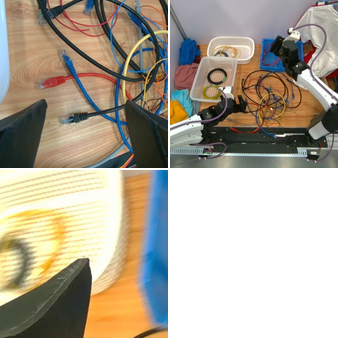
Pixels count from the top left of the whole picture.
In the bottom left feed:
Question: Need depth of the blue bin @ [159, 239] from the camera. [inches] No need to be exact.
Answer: around 16 inches

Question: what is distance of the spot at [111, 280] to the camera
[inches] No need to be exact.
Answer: around 20 inches

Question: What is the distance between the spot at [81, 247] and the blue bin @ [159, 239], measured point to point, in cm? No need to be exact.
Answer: around 20 centimeters

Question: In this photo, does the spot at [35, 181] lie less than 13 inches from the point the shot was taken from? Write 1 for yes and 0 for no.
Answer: 0

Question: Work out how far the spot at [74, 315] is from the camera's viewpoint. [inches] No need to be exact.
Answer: around 5 inches

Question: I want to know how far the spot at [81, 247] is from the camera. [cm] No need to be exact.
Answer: around 58 centimeters

